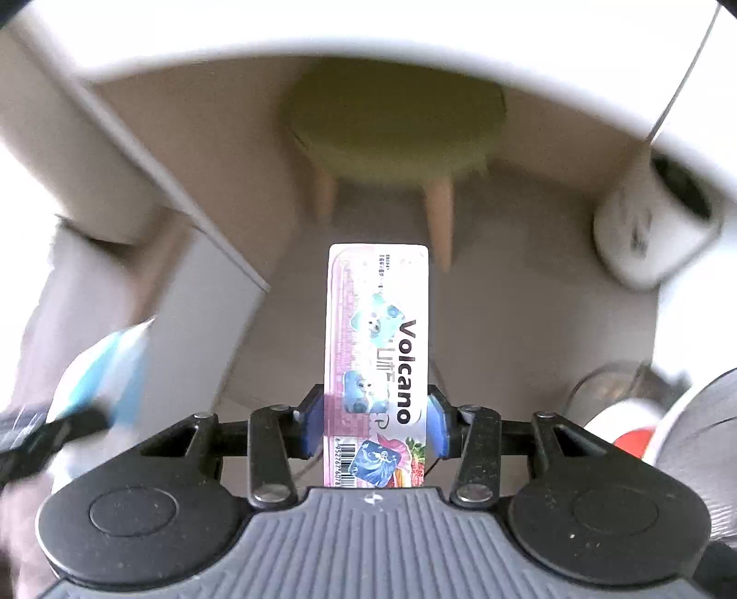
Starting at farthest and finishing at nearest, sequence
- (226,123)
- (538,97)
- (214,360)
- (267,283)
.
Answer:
(267,283) > (214,360) > (538,97) > (226,123)

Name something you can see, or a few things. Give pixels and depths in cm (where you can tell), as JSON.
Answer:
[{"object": "green stool", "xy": [398, 114], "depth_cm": 53.5}, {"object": "white tub", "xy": [653, 231]}, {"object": "floor", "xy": [529, 323], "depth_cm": 82.8}, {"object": "pink pack", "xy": [377, 350]}]

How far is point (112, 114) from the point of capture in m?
0.351

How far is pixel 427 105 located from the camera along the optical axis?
53.1cm

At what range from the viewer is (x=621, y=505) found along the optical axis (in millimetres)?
45

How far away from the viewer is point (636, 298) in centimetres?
80.3

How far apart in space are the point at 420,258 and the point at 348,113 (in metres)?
0.530

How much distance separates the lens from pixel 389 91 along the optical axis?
0.543 m

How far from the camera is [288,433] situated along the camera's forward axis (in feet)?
0.311

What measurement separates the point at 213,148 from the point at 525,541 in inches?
26.70

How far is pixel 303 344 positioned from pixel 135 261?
456mm

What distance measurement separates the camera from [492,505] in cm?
5.3

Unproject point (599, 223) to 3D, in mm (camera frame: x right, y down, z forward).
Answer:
(605, -240, 779)

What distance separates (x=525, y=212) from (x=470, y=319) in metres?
0.362

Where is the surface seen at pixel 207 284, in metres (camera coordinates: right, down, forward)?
(-0.341, -0.057, 0.657)

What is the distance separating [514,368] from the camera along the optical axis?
0.806m

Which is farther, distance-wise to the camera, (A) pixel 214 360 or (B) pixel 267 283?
(B) pixel 267 283

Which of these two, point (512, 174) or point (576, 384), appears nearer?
point (576, 384)
